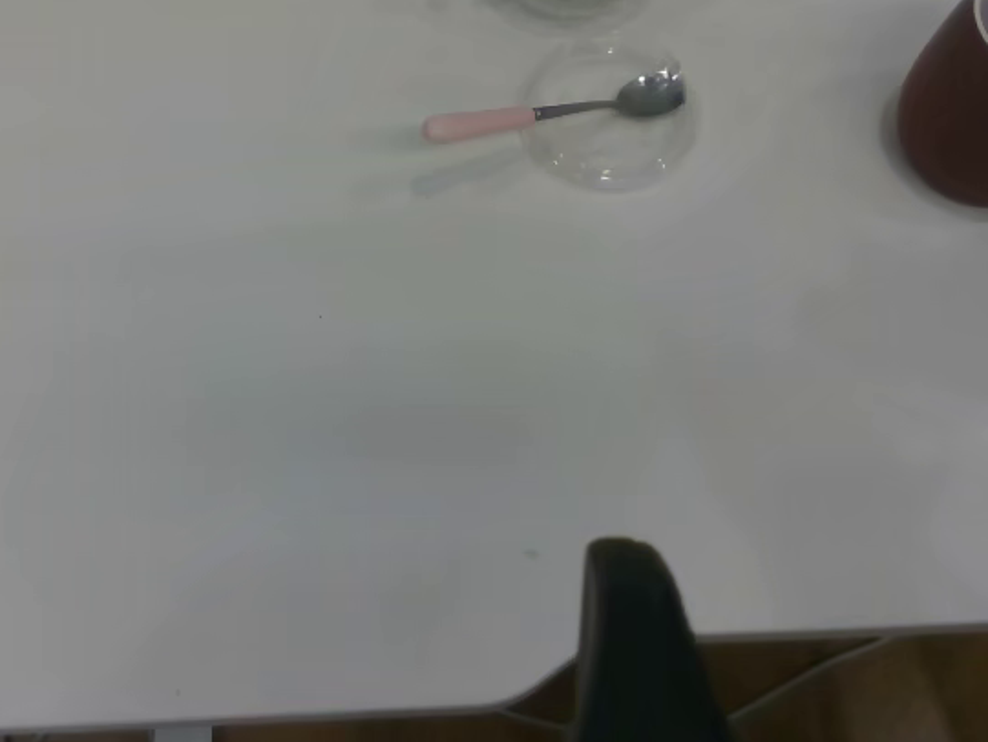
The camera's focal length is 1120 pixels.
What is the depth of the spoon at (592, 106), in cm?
56.4
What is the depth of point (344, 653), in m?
0.457
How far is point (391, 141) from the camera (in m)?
0.564
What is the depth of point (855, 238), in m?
0.535
